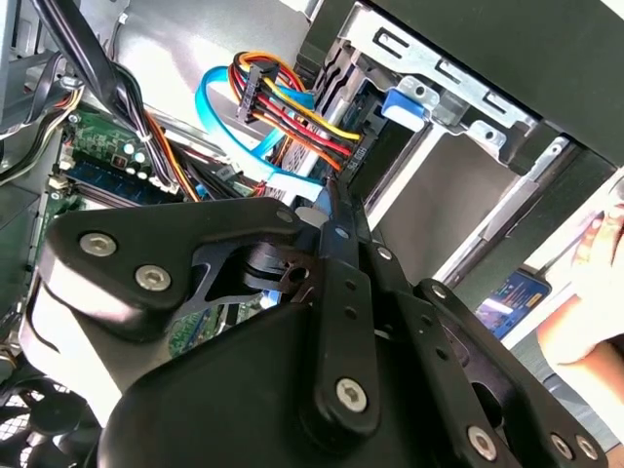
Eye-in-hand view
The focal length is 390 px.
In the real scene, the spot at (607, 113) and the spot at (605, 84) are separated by 1.1 centimetres, point to point.
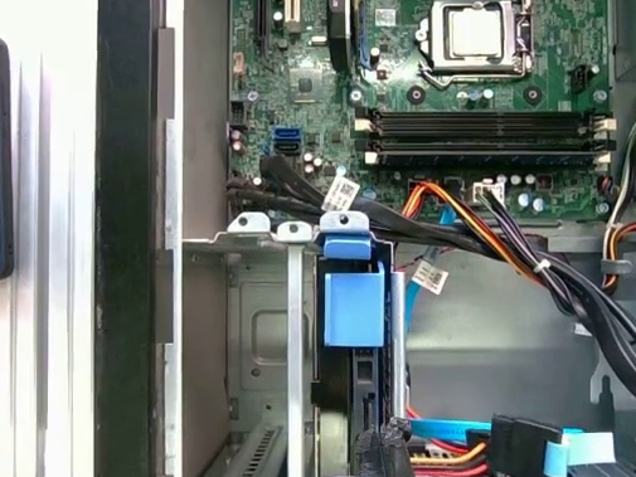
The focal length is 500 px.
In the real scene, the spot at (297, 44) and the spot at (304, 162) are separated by 7.9 centimetres, point to point.
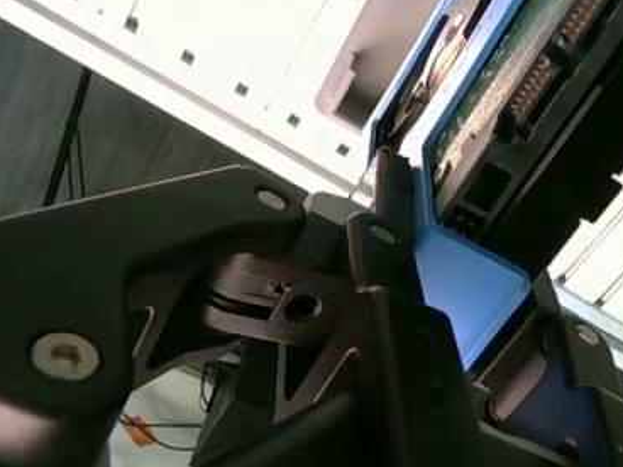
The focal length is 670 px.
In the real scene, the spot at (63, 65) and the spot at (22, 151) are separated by 21.3 centimetres, point to point.
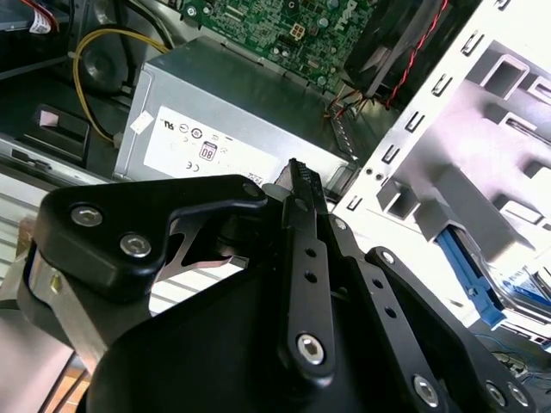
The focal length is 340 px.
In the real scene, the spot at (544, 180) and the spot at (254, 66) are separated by 33.4 centimetres, point to point.
